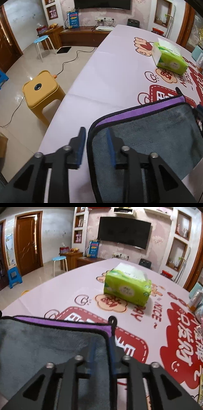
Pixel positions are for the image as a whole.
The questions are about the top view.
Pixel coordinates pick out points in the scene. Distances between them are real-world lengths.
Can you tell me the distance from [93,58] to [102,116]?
19.7cm

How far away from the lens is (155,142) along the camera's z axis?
0.149 m

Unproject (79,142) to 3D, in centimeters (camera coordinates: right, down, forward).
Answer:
(-2.2, 4.1, 8.9)

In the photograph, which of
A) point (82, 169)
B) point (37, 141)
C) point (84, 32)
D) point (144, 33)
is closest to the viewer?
point (82, 169)

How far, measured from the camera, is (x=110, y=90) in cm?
22.0

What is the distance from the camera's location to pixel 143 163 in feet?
0.213

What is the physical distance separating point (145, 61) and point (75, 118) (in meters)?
0.291

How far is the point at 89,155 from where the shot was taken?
143 millimetres

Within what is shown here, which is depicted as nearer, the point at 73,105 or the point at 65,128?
the point at 65,128

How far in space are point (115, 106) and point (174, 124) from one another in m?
0.146

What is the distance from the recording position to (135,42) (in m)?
0.379

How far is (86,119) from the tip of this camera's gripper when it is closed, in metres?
0.059

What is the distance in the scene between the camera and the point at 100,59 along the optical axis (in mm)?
285

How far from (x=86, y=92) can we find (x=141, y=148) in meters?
0.163

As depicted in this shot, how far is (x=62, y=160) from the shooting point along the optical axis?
60mm

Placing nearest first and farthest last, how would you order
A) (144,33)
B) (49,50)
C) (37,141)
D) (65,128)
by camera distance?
1. (65,128)
2. (144,33)
3. (37,141)
4. (49,50)

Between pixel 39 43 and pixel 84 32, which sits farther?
pixel 39 43

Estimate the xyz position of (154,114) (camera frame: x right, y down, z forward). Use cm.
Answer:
(11.1, 2.6, 18.0)

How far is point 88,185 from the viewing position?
0.118 metres

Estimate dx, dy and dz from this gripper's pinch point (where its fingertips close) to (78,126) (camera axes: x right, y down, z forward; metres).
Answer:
(-0.034, 0.008, 0.047)

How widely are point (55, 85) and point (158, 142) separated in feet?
2.244

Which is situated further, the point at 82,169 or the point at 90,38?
the point at 90,38

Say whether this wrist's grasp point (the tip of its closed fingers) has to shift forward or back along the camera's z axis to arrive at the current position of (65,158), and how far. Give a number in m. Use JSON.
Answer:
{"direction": "back", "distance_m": 0.064}

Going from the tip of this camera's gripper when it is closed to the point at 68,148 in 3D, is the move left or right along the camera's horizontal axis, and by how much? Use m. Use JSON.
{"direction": "left", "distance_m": 0.020}

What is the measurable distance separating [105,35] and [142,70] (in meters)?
1.595

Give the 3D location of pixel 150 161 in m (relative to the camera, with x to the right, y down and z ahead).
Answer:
(0.043, 0.050, 0.063)

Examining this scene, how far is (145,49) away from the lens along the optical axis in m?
0.346
